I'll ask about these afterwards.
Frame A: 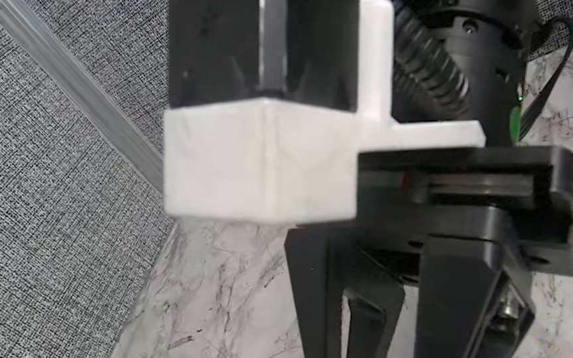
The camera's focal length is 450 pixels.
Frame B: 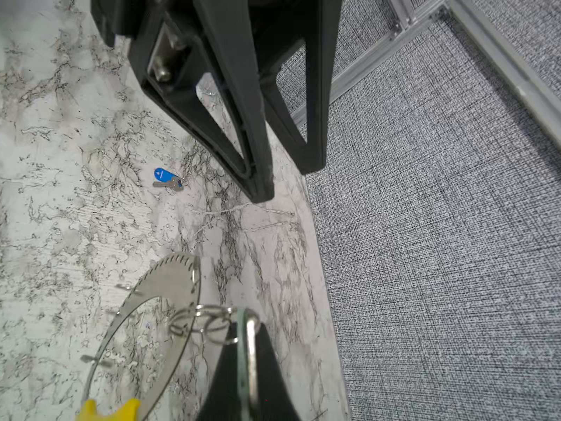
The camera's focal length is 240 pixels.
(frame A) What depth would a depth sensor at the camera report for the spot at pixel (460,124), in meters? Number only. 0.126
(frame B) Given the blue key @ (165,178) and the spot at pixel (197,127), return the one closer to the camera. spot at pixel (197,127)
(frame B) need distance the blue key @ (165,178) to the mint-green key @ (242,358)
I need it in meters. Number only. 0.362
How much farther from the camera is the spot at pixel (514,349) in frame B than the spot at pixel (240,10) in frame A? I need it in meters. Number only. 0.368
